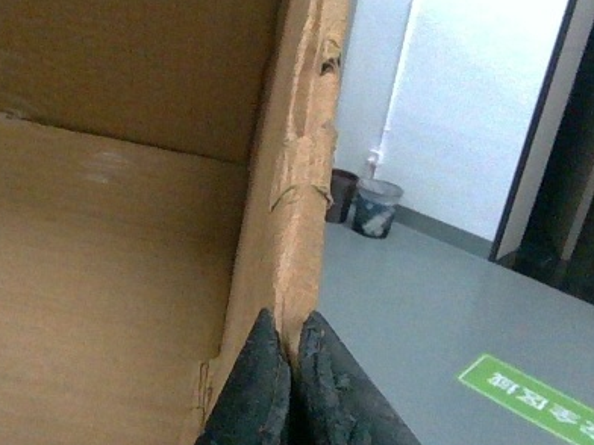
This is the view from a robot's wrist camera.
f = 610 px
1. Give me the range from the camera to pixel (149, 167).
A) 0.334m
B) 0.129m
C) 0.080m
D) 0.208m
A) 0.334m
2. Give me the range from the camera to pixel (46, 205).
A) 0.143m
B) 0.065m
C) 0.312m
C) 0.312m
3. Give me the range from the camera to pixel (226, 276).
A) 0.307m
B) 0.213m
A) 0.307m
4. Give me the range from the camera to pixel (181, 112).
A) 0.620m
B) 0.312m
B) 0.312m
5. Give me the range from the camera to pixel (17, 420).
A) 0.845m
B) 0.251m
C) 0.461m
B) 0.251m
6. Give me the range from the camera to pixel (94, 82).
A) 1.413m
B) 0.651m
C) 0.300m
C) 0.300m
